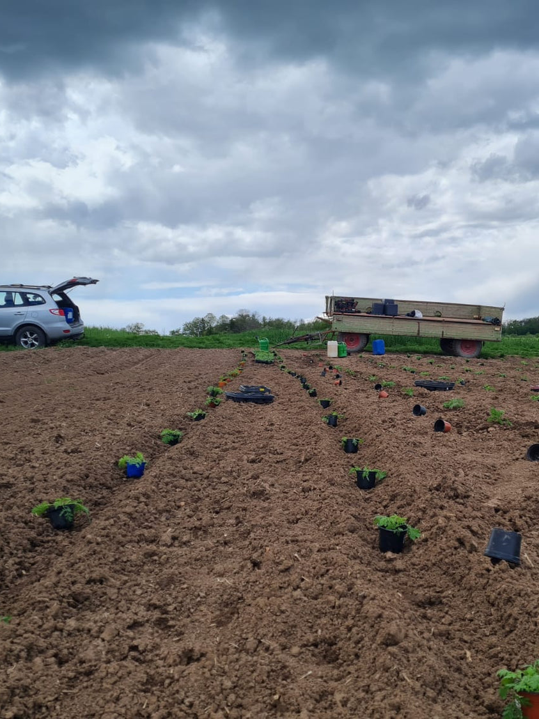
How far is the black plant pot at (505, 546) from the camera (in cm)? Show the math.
Edge pixels: (495, 527), (495, 563)
Real size ≈ 23.3 cm
Size in pixels = 563 - 527 = 36 px
Focal length ≈ 570 px
Distance from the camera = focal length · real size / size in pixels = 570 · 23.3 / 36 = 368.9 cm
